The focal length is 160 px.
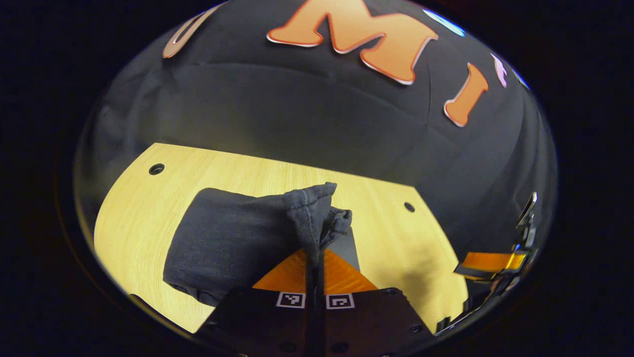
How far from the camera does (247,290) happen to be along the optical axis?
66mm

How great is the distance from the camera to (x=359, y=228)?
0.375 m

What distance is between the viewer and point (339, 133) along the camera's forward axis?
16.73 inches

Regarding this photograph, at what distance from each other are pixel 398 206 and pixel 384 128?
0.973ft

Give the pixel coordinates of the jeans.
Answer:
[236, 240]

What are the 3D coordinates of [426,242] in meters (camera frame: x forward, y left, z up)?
(0.377, -0.339, -0.222)

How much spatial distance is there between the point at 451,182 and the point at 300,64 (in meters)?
0.786

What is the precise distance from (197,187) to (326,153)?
1.289ft

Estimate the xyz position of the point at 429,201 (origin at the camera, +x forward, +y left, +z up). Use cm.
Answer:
(67.2, -57.8, -13.1)

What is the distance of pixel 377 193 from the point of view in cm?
51.9

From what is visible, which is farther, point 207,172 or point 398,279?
point 207,172

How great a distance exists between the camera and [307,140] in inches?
17.84

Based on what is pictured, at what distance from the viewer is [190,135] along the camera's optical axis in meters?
0.420

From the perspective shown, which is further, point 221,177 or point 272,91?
point 221,177

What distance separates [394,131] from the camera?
15.84 inches

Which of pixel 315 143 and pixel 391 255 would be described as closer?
pixel 391 255

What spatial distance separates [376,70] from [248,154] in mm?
473

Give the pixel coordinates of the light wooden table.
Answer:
(146, 199)

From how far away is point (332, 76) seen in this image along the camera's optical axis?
29.9cm

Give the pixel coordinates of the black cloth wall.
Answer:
[296, 113]
